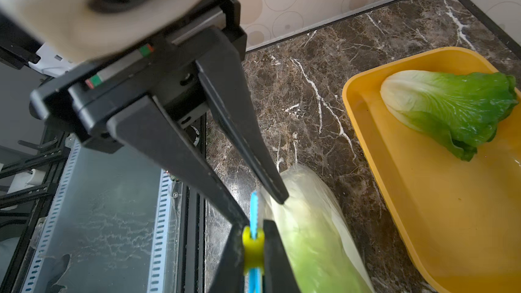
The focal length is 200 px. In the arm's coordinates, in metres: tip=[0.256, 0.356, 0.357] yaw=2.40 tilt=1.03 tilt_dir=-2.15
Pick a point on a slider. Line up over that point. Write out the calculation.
Slider: at (252, 246)
Going straight down, the gripper lands at: (254, 232)
Gap right in the picture ≈ 0.004 m
Gap up in the picture ≈ -0.006 m
Picture right, in the arm's axes = (cos(yaw), sin(yaw)) = (cos(2.40), sin(2.40)) = (-0.737, 0.675)
Picture up, in the arm's axes = (-sin(yaw), cos(yaw)) = (-0.675, -0.737)
Move = gap right * picture right + gap up * picture up = 0.004 * (-0.737, 0.675) + (-0.006) * (-0.675, -0.737) = (0.001, 0.007) m
New position = tip + move = (0.256, 0.356) + (0.001, 0.007) = (0.257, 0.363) m
Distance to move = sqrt(0.001^2 + 0.007^2) = 0.007 m
Already lined up (within 0.02 m)? 0.007 < 0.02, so yes
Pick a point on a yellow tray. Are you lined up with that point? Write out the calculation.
Yellow tray: at (468, 236)
Going straight down, the gripper lands at: (254, 232)
Gap right in the picture ≈ 0.253 m
Gap up in the picture ≈ 0.012 m
Picture right, in the arm's axes = (cos(yaw), sin(yaw)) = (cos(2.40), sin(2.40)) = (-0.737, 0.675)
Picture up, in the arm's axes = (-sin(yaw), cos(yaw)) = (-0.675, -0.737)
Move = gap right * picture right + gap up * picture up = 0.253 * (-0.737, 0.675) + 0.012 * (-0.675, -0.737) = (-0.195, 0.162) m
New position = tip + move = (0.256, 0.356) + (-0.195, 0.162) = (0.061, 0.518) m
Distance to move = sqrt((-0.195)^2 + 0.162^2) = 0.254 m
Lined up (within 0.02 m)? 0.254 >= 0.02, so no
